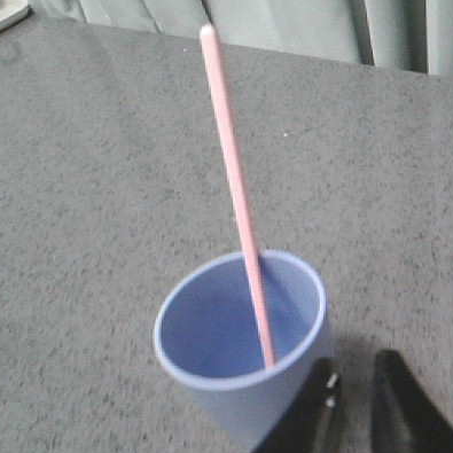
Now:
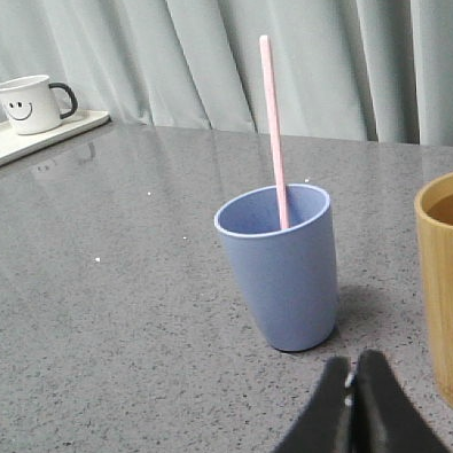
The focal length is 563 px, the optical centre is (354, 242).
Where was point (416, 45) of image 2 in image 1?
out of view
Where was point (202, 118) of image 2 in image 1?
[145, 18]
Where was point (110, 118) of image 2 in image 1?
[32, 10]
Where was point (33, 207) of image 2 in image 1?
out of view
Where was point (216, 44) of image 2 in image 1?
out of view
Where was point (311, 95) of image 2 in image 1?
[285, 0]
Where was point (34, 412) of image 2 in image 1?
out of view
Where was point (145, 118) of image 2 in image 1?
[74, 13]
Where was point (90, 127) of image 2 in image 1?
[10, 23]
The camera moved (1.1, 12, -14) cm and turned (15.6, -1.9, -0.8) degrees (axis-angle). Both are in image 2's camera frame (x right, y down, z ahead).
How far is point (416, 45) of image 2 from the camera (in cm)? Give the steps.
Same point in image 1: out of view, so can't triangulate
Depth ≈ 69.8 cm
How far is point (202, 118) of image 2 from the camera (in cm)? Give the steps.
Same point in image 1: (145, 18)
Lens distortion: small
Without the rotation = (145, 18) rotated by (-15.6, 1.9, 0.8) degrees = (181, 181)
Disparity in y = 181 − 118 = 63 px
Pixels from centre = 181 − 242 = -61 px
Depth = (focal length × move down − pixels from centre × move ahead) ÷ disparity = (563 × 12 − (-61) × (-14)) ÷ 63 = (6756 − 854) ÷ 63 = 5902 ÷ 63 = 93.7 cm
